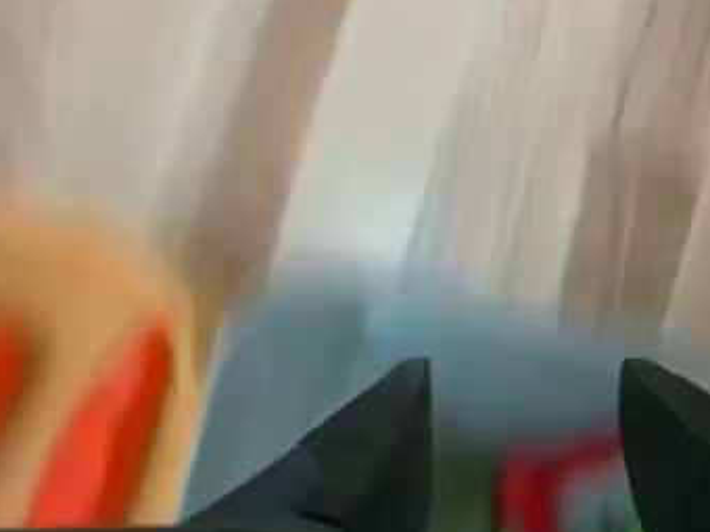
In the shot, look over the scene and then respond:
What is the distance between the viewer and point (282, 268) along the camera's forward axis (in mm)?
236

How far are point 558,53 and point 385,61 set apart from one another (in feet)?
0.19

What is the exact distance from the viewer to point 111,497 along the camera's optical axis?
0.22 metres

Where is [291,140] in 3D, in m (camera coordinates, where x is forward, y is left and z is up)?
(0.238, 0.021, 0.043)

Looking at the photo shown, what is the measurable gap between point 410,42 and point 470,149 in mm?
42

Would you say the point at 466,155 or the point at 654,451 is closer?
the point at 654,451

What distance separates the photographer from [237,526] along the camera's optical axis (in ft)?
0.19

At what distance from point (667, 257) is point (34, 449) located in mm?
221

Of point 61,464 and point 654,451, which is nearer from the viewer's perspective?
point 654,451

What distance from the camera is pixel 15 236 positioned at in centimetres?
25.2

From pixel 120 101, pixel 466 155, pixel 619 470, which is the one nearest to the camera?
pixel 619 470

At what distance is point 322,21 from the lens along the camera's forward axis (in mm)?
238

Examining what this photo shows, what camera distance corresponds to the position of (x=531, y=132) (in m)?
0.22

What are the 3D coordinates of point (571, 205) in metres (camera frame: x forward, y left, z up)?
(0.218, -0.072, 0.020)

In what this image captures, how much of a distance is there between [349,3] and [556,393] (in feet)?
0.49

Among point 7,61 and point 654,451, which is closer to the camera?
point 654,451

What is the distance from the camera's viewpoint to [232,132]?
0.793ft

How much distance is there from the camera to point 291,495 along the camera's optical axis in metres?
0.07

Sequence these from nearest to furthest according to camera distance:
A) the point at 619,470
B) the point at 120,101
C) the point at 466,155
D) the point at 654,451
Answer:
the point at 654,451 < the point at 619,470 < the point at 466,155 < the point at 120,101

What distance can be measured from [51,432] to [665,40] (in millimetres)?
245

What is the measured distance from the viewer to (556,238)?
219mm

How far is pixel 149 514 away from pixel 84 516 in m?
0.02

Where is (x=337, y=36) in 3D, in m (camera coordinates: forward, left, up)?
(0.237, 0.005, 0.079)
